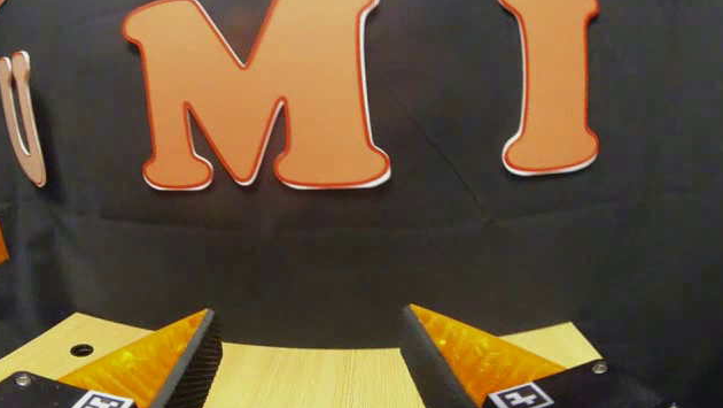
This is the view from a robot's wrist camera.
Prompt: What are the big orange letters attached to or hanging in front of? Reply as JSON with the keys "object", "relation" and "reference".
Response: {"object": "big orange letters", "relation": "on or in front of", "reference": "black cloth backdrop"}

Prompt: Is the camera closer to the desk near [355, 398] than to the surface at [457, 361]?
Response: no

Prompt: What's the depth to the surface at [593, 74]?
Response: 42 cm

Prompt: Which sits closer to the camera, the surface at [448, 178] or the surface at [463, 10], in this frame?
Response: the surface at [463, 10]

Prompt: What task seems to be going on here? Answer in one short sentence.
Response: No clear task can be seen, as the gripper is open with nothing held between its jaws.

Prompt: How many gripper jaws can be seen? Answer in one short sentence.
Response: There are two gripper jaws in view.

